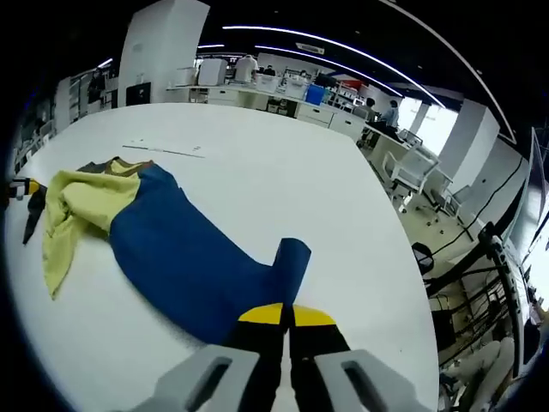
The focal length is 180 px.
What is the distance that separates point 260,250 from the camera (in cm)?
21.6

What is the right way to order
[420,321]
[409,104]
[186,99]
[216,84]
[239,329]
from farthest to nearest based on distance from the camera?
[409,104], [186,99], [216,84], [420,321], [239,329]

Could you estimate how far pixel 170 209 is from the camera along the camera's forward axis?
216 mm

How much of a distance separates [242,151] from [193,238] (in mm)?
274

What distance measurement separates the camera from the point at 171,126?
0.453 m

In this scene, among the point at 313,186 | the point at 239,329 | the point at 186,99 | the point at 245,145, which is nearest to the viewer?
the point at 239,329

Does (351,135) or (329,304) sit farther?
(351,135)

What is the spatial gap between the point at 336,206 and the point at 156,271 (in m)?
0.300

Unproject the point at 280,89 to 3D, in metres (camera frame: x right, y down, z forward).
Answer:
(-0.035, -1.634, 1.832)

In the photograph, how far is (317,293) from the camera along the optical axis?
190 mm

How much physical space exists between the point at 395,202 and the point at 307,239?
245.3 centimetres

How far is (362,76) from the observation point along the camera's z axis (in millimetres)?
4204

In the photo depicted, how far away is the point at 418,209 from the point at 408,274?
2.881m

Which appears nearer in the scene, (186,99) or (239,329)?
(239,329)

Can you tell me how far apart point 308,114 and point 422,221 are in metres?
2.177

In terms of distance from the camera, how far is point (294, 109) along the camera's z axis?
3.991 meters

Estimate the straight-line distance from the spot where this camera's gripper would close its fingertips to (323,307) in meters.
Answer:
0.072

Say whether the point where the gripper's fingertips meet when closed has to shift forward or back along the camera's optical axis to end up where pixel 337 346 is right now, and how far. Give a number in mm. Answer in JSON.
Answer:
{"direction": "back", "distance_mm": 64}

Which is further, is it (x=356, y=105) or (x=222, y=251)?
(x=356, y=105)

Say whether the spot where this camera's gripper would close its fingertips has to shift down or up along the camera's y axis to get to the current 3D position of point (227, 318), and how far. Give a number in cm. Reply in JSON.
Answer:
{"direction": "down", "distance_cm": 3.1}

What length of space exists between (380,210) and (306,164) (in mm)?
206

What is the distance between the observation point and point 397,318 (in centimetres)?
17.9

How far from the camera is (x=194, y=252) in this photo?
0.184 meters

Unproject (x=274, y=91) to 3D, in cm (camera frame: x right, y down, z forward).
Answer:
(-10.7, -155.7, 177.8)

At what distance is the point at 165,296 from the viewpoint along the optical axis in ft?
0.452

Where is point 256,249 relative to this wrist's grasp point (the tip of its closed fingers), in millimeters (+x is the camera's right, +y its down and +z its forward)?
(-44, -20, 87)

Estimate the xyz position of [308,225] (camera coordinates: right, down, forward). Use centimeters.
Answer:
(3.7, 0.7, 26.8)
